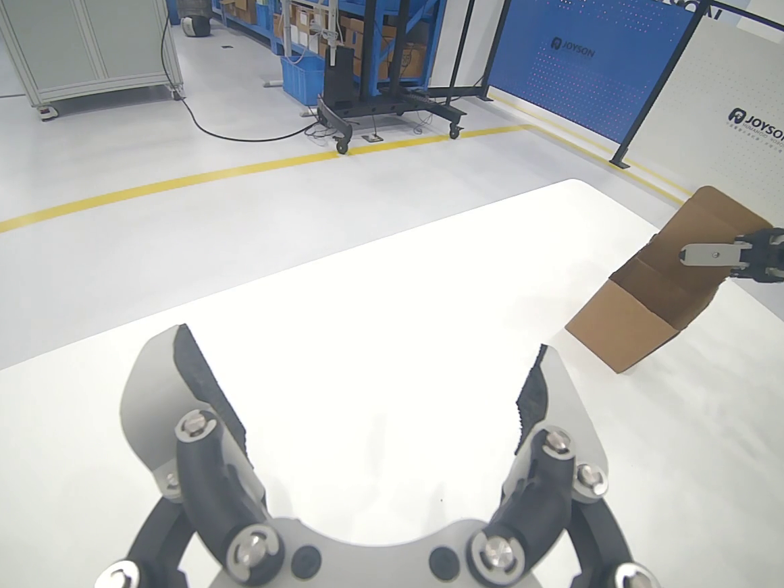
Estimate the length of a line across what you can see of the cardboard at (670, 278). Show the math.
Real span ≈ 8.6 cm
Edges: (641, 249), (702, 310)
Span in pixels = √((702 − 641)² + (310 − 249)²) = 86 px
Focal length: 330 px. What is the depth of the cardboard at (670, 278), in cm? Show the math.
Depth = focal length × real span ÷ span in pixels = 330 × 8.6 ÷ 86 = 33.0 cm
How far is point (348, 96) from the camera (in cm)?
204.3
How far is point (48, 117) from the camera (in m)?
1.883
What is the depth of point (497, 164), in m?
2.210
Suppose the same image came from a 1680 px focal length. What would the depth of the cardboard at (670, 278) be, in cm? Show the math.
Depth = focal length × real span ÷ span in pixels = 1680 × 8.6 ÷ 86 = 168.0 cm
